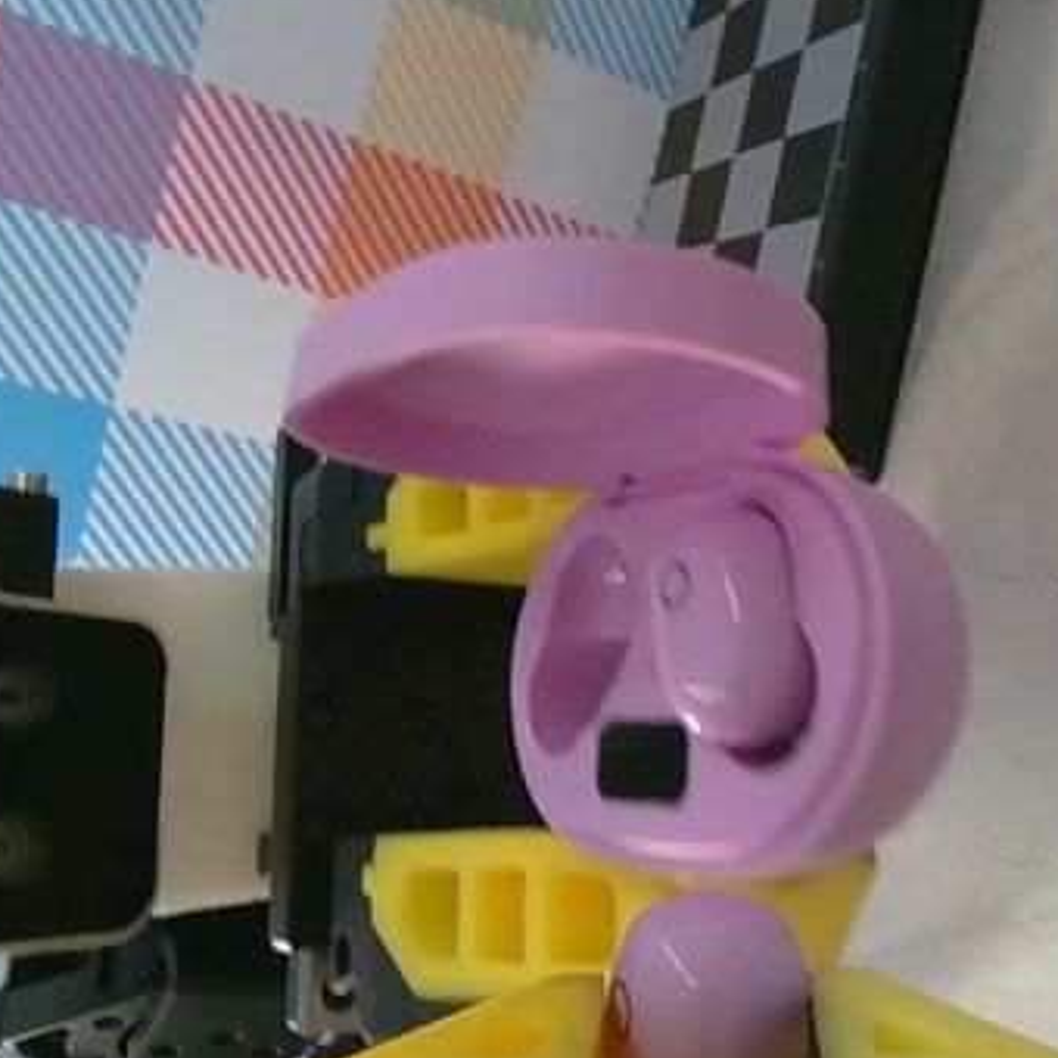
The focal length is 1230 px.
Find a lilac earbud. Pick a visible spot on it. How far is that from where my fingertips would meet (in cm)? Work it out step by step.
Where the fingertips would meet: pixel (705, 1038), depth: about 9.3 cm
Lilac earbud: pixel (739, 667), depth: about 10.4 cm
Forward = object depth - fingertip depth = 10.4 - 9.3 = 1.1 cm
Right of the fingertips: about 0.3 cm
Down from the fingertips: about -2.7 cm
Total distance = sqrt(forward^2 + right^2 + down^2) = sqrt(1.1^2 + 0.3^2 + (-2.7)^2) = 2.9 cm
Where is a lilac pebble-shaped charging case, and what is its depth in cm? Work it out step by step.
Pixel: (732, 595)
Edges: (469, 247), (867, 849)
Size in the image = sqrt((867 - 469)^2 + (849 - 247)^2) = 722 px
Real size: about 6.1 cm
Depth = focal length * real size / size in the image = 1230 * 6.1 / 722 = 10.4 cm
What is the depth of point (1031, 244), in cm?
43.2
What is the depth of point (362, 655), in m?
0.181
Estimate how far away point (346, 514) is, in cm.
17.0
